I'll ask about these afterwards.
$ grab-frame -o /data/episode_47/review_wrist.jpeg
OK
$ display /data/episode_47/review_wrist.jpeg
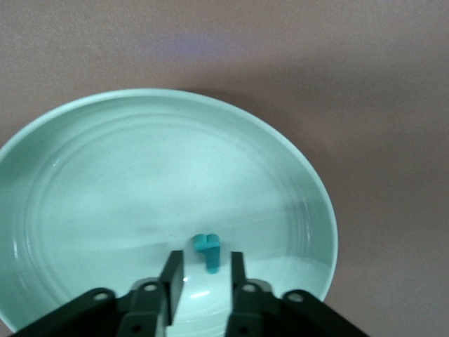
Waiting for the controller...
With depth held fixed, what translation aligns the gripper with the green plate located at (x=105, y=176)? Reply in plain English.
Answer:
Correction is 5.8 centimeters to the left and 5.7 centimeters up.
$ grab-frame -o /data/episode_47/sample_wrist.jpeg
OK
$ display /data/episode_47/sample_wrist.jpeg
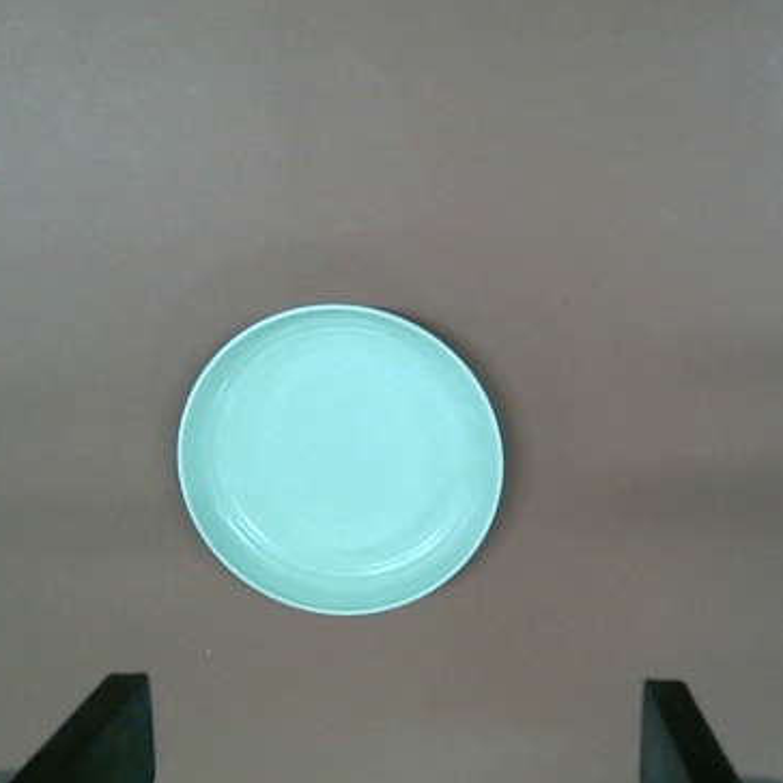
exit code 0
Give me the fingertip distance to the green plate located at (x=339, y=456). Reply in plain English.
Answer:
approx 37.1 centimeters
